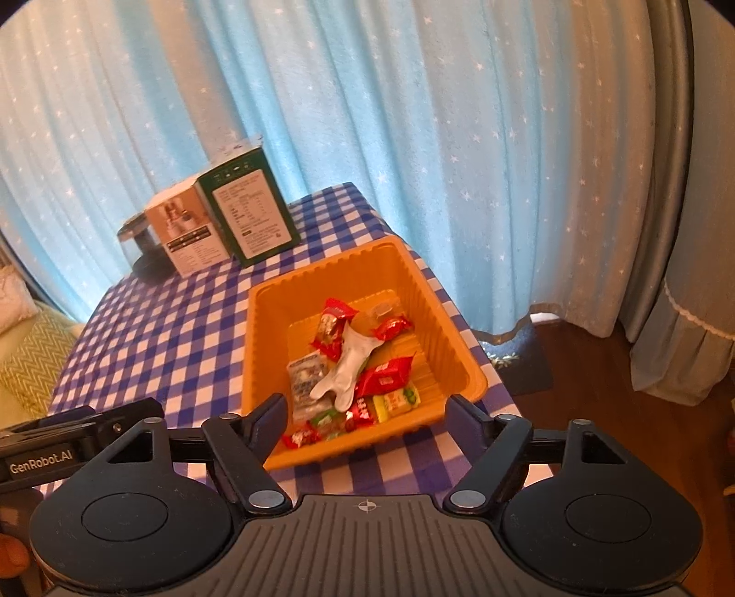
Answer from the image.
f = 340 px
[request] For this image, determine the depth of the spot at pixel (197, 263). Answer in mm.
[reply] 682
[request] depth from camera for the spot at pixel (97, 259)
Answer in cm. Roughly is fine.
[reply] 101
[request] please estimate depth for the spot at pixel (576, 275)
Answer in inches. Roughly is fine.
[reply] 42
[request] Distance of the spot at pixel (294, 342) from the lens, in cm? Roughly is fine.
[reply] 45
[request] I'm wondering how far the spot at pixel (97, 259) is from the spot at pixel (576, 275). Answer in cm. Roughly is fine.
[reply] 179
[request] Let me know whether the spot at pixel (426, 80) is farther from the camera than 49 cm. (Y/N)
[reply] Y
